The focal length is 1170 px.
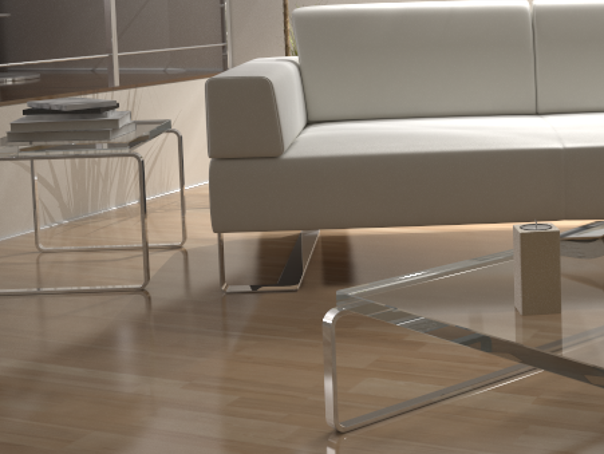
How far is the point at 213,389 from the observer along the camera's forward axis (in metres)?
2.42

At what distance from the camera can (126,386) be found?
2.47m

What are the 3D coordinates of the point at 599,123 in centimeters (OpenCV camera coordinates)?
(80, -27, 310)

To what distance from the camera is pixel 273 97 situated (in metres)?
2.91

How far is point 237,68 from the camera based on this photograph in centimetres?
317

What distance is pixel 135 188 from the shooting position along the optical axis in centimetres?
460

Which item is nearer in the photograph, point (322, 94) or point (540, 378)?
point (540, 378)

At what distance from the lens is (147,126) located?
11.6ft

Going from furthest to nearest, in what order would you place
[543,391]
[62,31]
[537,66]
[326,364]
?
1. [62,31]
2. [537,66]
3. [543,391]
4. [326,364]

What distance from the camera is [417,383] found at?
236 cm

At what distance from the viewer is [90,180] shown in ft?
14.4

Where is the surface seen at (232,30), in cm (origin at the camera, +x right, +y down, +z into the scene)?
(-30, -85, 510)

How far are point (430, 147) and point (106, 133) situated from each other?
2.95 feet

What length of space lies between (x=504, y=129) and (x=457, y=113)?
1.32 ft

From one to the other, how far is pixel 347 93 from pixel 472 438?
1623 millimetres

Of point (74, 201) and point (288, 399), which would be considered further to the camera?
point (74, 201)

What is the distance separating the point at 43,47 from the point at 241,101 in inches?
117

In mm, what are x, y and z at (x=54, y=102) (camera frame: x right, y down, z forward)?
(-678, -348, 3320)

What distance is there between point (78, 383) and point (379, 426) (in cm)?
69

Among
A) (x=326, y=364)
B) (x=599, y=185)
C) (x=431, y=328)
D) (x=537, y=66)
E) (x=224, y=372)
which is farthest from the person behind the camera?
(x=537, y=66)

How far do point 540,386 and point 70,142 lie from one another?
4.94 ft

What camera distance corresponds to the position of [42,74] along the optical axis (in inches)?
211

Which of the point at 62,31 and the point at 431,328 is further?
the point at 62,31
